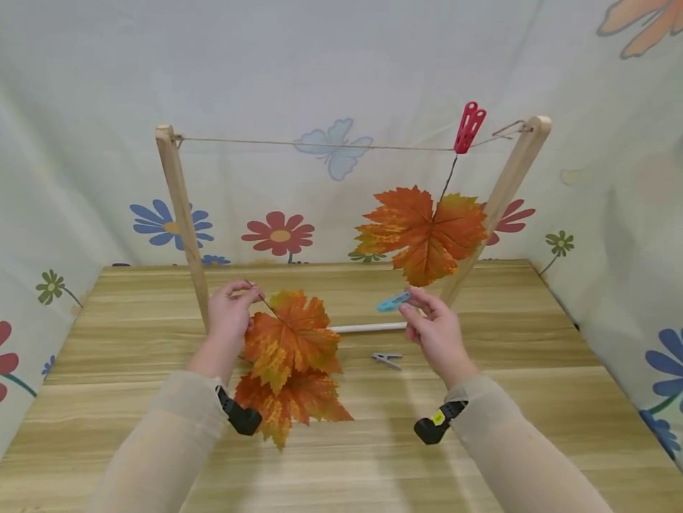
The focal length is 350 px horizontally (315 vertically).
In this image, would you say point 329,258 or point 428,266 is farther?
point 329,258

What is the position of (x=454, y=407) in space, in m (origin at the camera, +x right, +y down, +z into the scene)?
(0.134, 0.201, 0.434)

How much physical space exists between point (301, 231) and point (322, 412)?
0.38m

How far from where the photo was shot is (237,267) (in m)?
0.82

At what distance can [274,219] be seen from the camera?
680 millimetres

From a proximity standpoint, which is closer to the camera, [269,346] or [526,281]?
[269,346]

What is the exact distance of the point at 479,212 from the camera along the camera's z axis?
0.47 meters

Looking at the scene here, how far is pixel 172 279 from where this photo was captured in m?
0.78

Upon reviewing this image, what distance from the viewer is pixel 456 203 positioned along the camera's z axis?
0.46 metres

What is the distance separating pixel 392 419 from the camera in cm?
57.8

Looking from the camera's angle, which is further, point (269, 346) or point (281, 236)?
point (281, 236)

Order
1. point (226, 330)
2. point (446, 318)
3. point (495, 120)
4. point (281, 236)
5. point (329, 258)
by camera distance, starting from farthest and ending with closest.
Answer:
point (329, 258) > point (281, 236) > point (495, 120) > point (446, 318) > point (226, 330)

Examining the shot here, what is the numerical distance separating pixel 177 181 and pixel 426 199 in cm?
29.8

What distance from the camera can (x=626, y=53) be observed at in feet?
1.63

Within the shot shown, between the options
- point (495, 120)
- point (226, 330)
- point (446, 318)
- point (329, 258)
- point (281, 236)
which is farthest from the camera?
point (329, 258)

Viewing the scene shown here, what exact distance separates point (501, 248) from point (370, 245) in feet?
1.60

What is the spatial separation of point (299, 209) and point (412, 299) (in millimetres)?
285

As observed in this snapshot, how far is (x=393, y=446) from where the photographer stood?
54.7cm

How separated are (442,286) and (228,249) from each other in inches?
17.59

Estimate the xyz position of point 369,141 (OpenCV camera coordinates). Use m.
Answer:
(0.042, -0.202, 0.562)

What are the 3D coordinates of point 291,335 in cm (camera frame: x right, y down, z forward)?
(-8.0, 13.8, 54.5)

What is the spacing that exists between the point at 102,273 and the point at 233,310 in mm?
501

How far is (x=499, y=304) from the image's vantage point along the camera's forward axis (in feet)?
2.55
